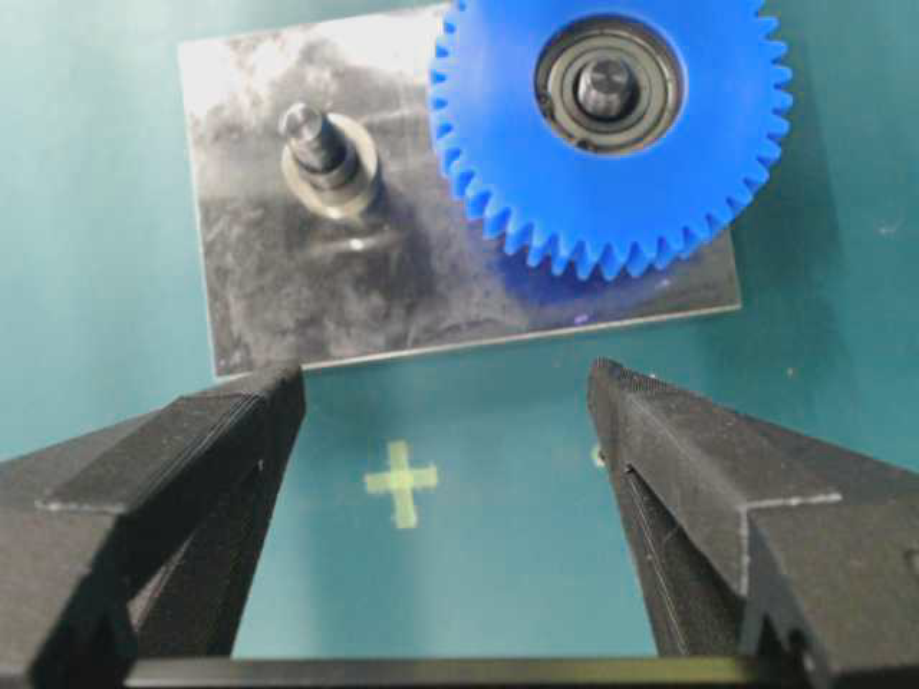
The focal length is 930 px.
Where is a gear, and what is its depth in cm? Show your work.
Pixel: (608, 129)
Edge pixels: (434, 139), (780, 139)
Apparent size = 780 - 434 = 346 px
Physical size ≈ 7.9 cm
Distance from the camera = focal length · physical size / apparent size = 930 · 7.9 / 346 = 21.2 cm
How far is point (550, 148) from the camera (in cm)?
20.9
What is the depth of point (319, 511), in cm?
28.4
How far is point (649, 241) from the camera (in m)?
0.206
